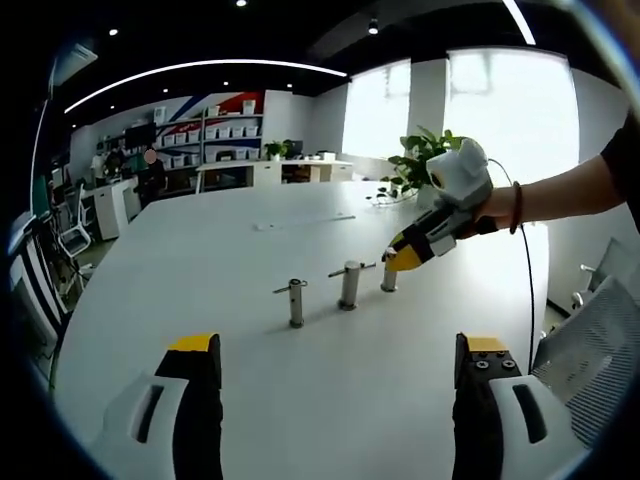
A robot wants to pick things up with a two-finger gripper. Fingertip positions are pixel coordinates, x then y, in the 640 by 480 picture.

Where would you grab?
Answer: [[320, 281], [364, 286]]

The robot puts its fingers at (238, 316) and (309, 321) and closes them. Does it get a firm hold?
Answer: No

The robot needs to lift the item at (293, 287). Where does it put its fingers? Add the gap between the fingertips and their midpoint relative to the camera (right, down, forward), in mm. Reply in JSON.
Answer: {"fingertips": [[261, 304], [324, 301]], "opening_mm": 72, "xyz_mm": [-45, 67, 228]}

